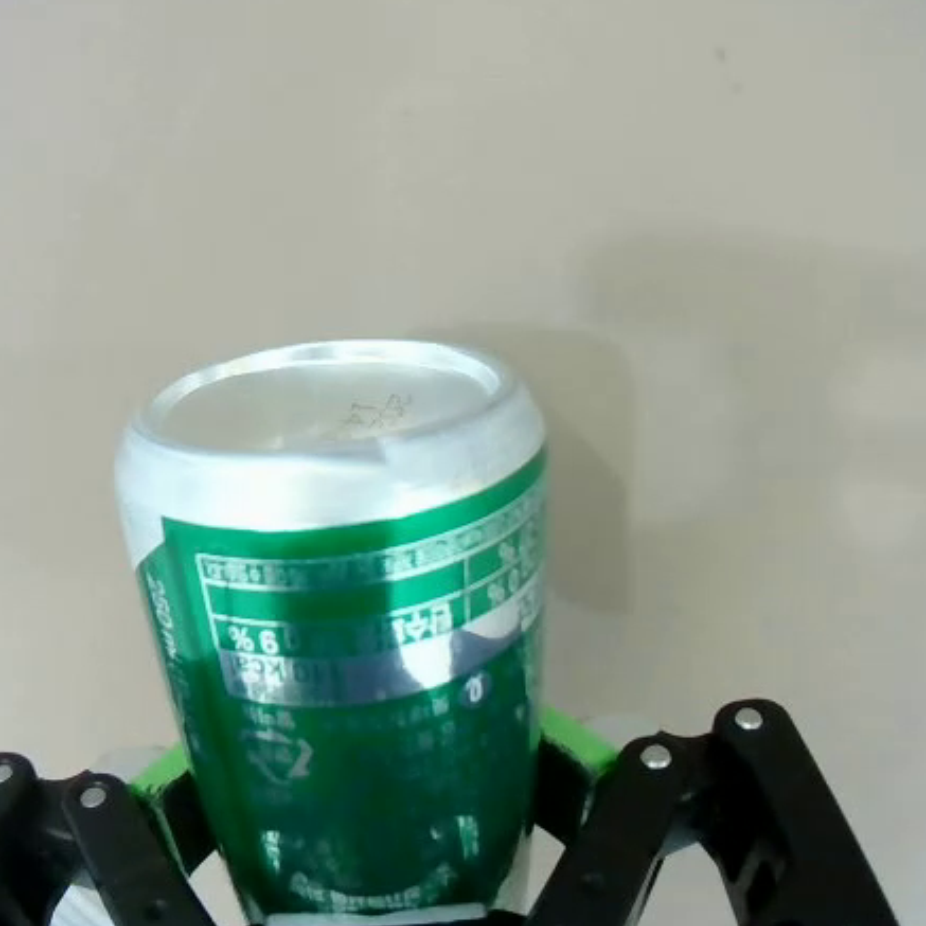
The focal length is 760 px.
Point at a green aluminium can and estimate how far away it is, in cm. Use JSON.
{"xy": [331, 503], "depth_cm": 7.4}
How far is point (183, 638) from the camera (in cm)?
8.6
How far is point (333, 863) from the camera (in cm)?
8.9
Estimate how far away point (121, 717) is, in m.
0.226
